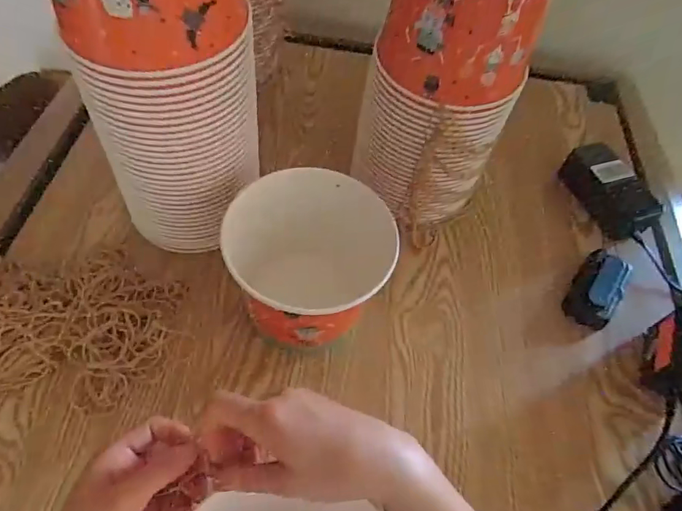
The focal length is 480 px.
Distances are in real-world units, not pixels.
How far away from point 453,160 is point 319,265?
0.635ft

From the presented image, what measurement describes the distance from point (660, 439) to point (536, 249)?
0.251 meters

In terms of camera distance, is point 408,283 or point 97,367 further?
point 408,283

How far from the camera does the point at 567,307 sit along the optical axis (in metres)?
0.602

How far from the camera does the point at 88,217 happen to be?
1.922ft

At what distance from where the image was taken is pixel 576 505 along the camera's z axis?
0.467 m

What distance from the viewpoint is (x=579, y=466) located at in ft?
1.609

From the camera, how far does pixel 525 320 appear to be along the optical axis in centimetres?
58.0

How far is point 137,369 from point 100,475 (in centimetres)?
18.1

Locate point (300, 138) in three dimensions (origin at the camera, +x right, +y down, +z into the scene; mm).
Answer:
(-61, -173, 702)

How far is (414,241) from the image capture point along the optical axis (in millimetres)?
613

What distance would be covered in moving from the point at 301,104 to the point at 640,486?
63.1cm

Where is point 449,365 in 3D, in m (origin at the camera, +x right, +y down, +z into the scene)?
(0.118, 0.121, 0.533)

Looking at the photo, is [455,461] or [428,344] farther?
[428,344]

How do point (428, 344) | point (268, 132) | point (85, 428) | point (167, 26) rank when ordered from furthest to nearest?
point (268, 132)
point (428, 344)
point (85, 428)
point (167, 26)

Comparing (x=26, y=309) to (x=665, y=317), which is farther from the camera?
(x=665, y=317)

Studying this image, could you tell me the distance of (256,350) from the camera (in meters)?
0.514

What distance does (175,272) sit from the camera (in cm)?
54.8

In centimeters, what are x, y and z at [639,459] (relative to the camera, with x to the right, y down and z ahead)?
(29.6, 20.3, 49.6)

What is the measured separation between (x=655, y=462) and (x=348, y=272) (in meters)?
0.355

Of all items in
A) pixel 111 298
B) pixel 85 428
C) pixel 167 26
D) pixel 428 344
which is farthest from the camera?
pixel 428 344

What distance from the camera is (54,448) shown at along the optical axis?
0.437 metres

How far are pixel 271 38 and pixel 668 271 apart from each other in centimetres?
63.8
